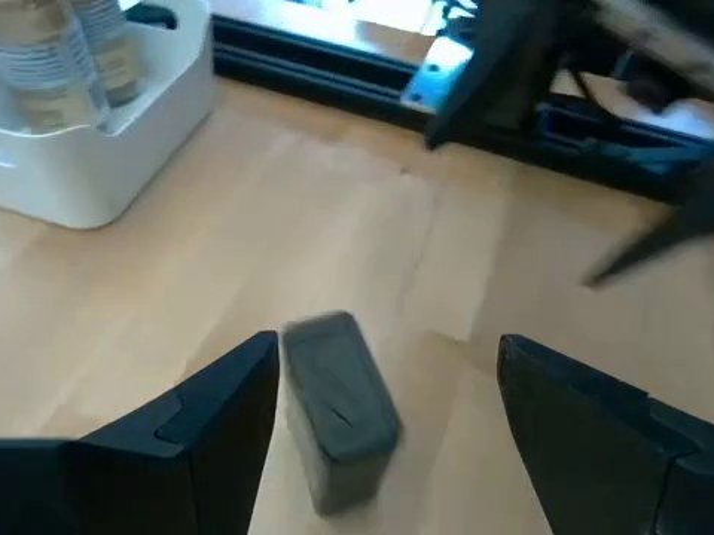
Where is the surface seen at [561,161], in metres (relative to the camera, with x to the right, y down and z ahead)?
(0.159, -0.083, 0.383)

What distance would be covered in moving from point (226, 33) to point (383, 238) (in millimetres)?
282

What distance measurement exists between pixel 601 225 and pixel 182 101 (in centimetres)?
32.0

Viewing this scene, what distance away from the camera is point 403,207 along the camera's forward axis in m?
0.350

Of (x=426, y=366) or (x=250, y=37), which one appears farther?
(x=250, y=37)

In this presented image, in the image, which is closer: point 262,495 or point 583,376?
point 583,376

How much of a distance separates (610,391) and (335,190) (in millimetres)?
295

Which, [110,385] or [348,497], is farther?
[110,385]

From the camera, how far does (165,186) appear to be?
13.57 inches

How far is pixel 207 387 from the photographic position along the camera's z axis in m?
0.075

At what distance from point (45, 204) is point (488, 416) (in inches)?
11.62

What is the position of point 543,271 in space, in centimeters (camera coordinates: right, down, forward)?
(12.3, 0.3, 32.3)

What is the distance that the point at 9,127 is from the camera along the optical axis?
348 mm

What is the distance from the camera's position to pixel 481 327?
29.1cm

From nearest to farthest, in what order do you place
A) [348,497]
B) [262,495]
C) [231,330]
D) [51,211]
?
1. [348,497]
2. [262,495]
3. [231,330]
4. [51,211]

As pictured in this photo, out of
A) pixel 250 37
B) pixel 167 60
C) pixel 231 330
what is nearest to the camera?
pixel 231 330

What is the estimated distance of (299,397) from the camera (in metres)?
0.170

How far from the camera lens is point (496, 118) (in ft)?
1.272

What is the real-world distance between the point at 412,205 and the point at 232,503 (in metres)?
0.296

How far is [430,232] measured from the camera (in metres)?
0.337

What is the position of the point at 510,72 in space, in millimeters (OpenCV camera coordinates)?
(54, -69, 174)

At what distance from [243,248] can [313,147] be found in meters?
0.117

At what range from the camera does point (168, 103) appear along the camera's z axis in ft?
1.094
